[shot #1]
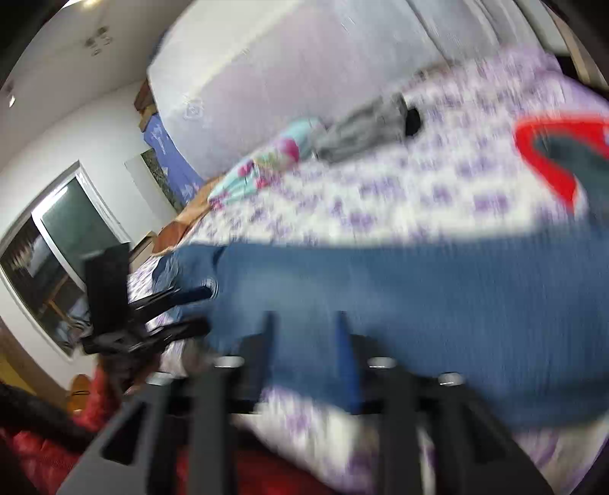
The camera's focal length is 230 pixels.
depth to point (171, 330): 6.9 inches
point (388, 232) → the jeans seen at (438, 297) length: 4.6 inches
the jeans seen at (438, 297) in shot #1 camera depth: 5.8 inches
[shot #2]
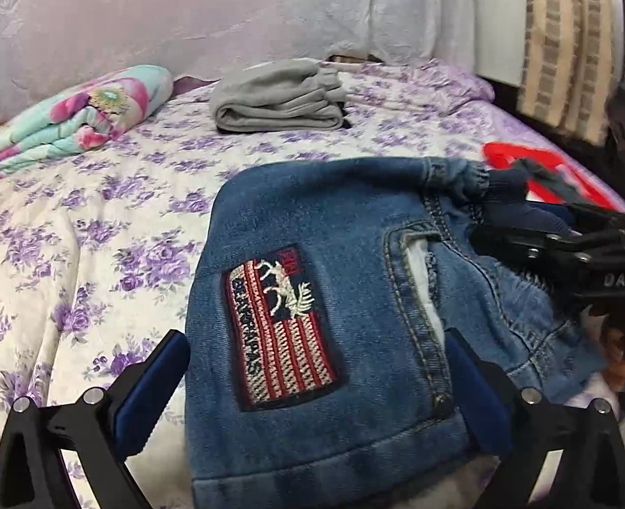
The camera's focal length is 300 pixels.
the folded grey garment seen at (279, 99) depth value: 18.5 inches
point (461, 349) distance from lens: 3.5 inches
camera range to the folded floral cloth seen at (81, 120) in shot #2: 14.8 inches
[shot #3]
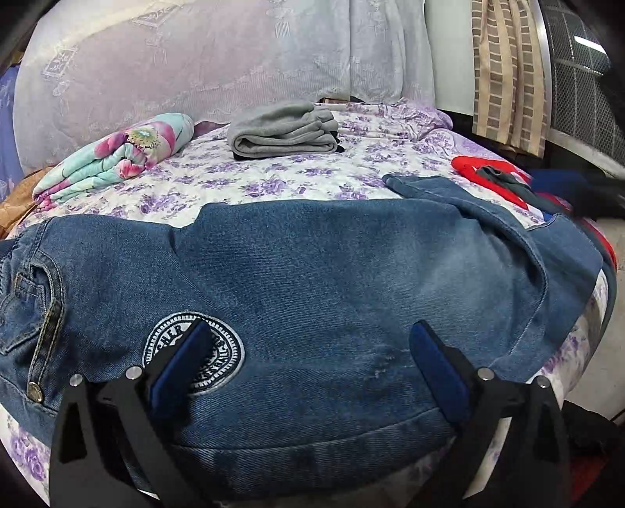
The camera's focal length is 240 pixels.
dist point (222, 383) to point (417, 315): 4.0 inches
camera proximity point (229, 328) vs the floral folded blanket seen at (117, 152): point (229, 328)
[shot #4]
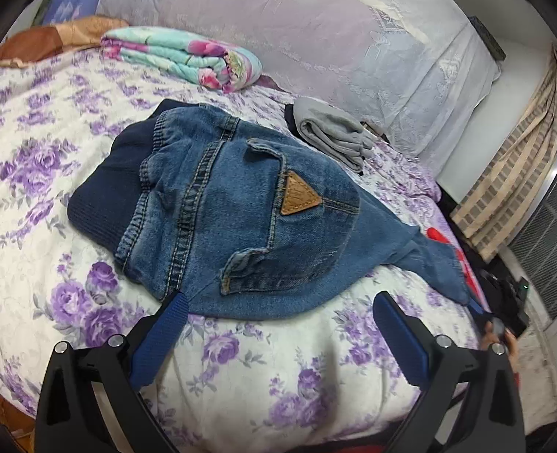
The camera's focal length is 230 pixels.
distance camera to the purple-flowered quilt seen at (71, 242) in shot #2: 8.0 inches
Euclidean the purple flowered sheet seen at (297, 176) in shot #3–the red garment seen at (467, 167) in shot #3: 14.6 inches
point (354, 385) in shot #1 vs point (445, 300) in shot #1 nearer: point (354, 385) in shot #1
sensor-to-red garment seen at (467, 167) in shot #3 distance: 16.2 inches
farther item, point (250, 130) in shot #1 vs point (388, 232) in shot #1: point (250, 130) in shot #1
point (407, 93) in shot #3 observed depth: 32.3 inches
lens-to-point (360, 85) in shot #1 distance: 27.9 inches
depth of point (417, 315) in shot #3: 4.6 inches
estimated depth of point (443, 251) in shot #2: 5.1 inches
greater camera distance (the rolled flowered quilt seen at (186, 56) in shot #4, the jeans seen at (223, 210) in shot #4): the rolled flowered quilt
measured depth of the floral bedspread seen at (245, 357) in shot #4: 4.4 inches
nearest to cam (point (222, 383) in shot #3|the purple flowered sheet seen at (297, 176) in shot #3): point (222, 383) in shot #3
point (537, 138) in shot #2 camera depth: 22.9 inches
